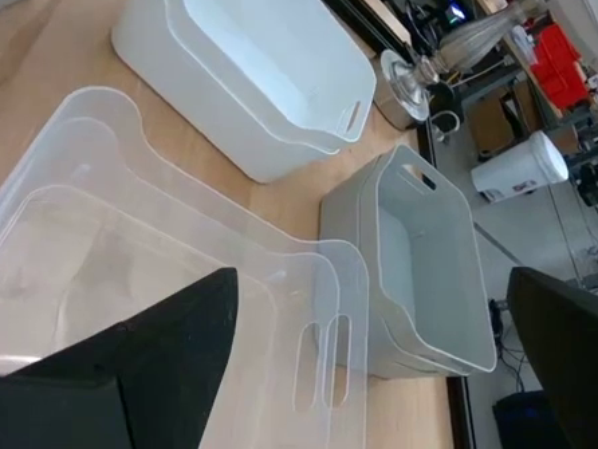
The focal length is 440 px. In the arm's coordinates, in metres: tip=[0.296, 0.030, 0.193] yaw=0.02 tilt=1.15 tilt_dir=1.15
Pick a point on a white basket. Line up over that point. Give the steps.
White basket: at (397, 209)
Spot straight below the gripper: (92, 398)
Gap right in the picture: about 0.260 m
Gap up in the picture: about 0.240 m
Picture right, in the arm's axes = (cos(yaw), sin(yaw)) = (cos(0.02), sin(0.02)) = (1.000, 0.020)
Picture up, in the arm's axes = (-sin(yaw), cos(yaw)) = (-0.020, 1.000)
Move = gap right * picture right + gap up * picture up = 0.260 * (1.000, 0.020) + 0.240 * (-0.020, 1.000) = (0.255, 0.245) m
New position = tip + move = (0.296, 0.030) + (0.255, 0.245) = (0.551, 0.275) m
Distance to move = sqrt(0.255^2 + 0.245^2) = 0.354 m
Lined up already (within 0.02 m)? 0.354 >= 0.02, so no
